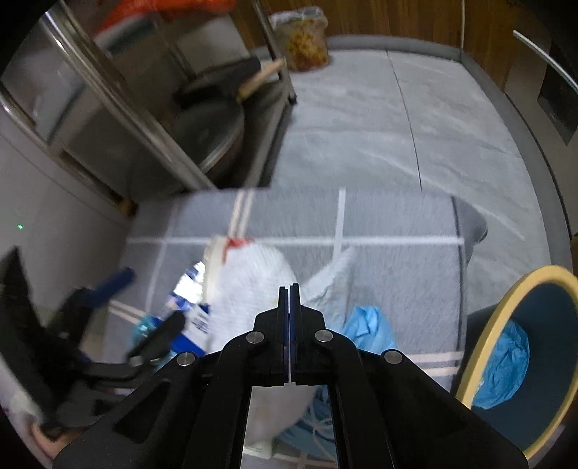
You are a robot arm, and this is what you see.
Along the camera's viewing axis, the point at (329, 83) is 720 millimetres out.
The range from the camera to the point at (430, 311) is 170 millimetres.
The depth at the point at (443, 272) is 178 millimetres.
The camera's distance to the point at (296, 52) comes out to 705 millimetres.
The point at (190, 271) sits 235 millimetres from the camera.
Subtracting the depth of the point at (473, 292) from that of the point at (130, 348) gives -96 millimetres.
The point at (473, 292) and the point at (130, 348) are 632 millimetres apart.
